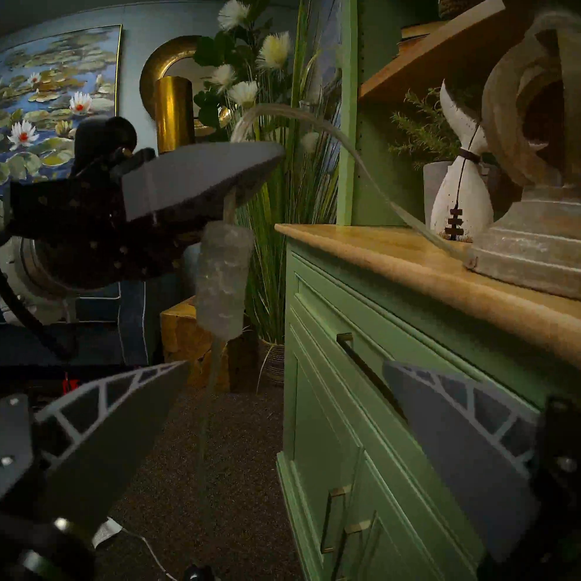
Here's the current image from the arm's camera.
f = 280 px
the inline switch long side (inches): 2.4
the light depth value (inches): 5.0
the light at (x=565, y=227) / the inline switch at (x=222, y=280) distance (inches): 7.3
